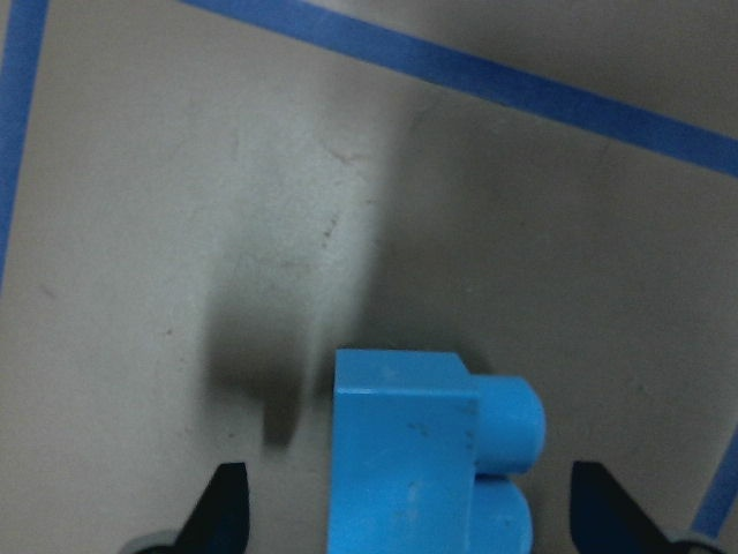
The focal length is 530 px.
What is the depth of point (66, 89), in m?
0.149
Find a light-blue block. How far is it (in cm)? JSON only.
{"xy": [431, 435], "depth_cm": 13.2}
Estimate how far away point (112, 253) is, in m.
0.159
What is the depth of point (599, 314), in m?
0.163
